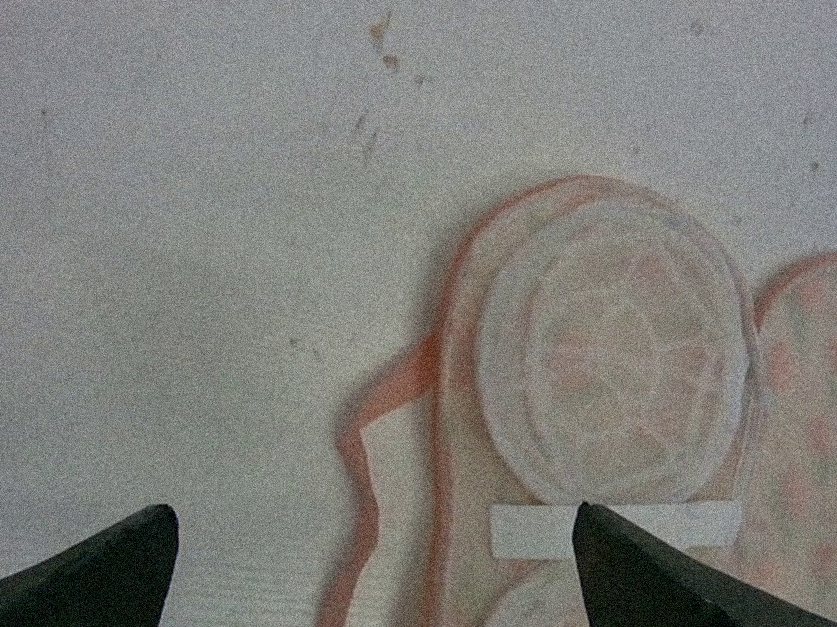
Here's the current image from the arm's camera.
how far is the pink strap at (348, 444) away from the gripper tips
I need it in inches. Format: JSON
{"estimate_in": 5.7}
